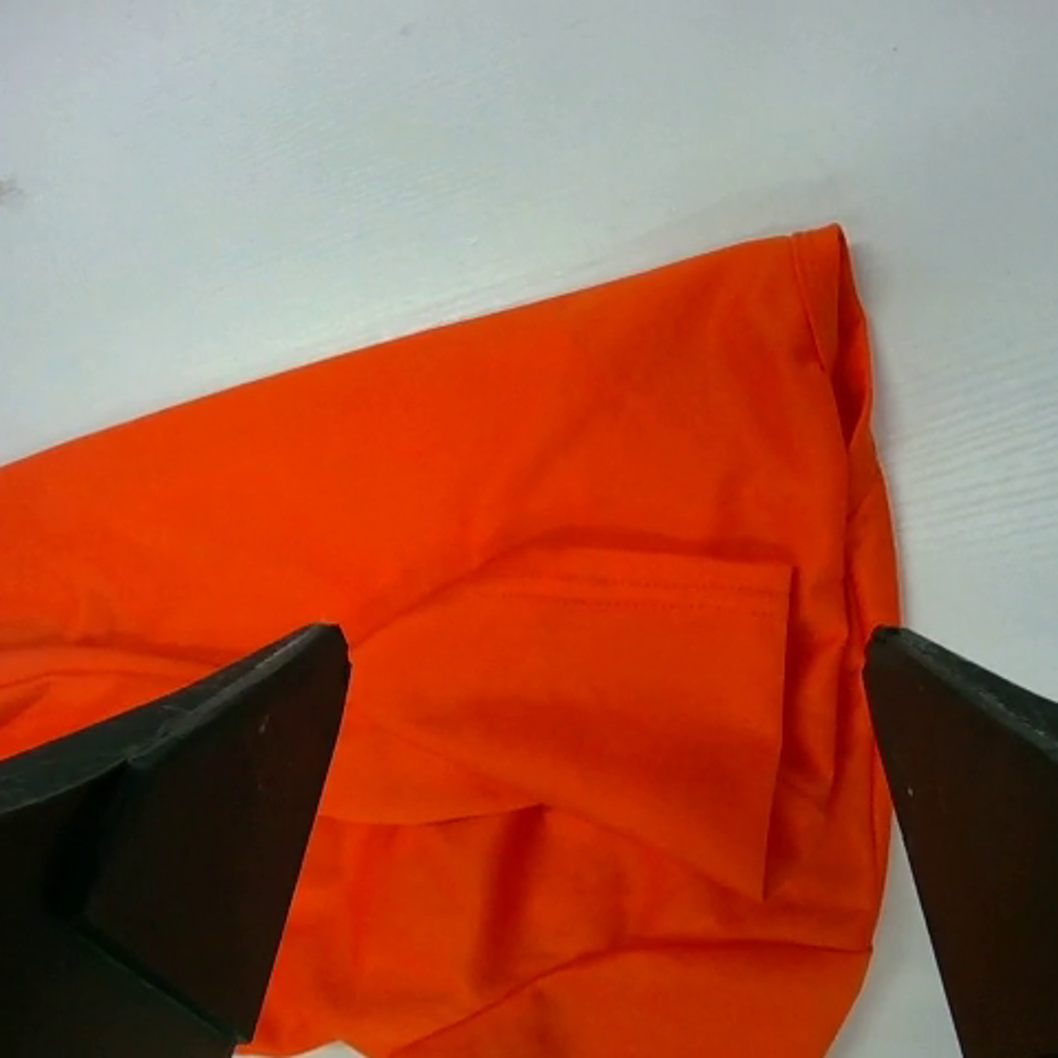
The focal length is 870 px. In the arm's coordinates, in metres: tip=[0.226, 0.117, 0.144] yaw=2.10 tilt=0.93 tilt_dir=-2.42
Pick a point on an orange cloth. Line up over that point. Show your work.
Orange cloth: at (587, 519)
Going straight down, the gripper lands at: (711, 610)
Error right in the picture ~ -0.042 m
Error up in the picture ~ 0.029 m
Picture right, in the arm's axes = (cos(yaw), sin(yaw)) = (cos(2.10), sin(2.10)) = (-0.505, 0.863)
Picture up, in the arm's axes = (-sin(yaw), cos(yaw)) = (-0.863, -0.505)
Move = error right * picture right + error up * picture up = -0.042 * (-0.505, 0.863) + 0.029 * (-0.863, -0.505) = (-0.004, -0.051) m
Target = tip + move = (0.226, 0.117) + (-0.004, -0.051) = (0.222, 0.066) m
Distance to move = sqrt((-0.004)**2 + (-0.051)**2) = 0.051 m
Lined up before moving (within 0.02 m)? 0.051 >= 0.02, so no
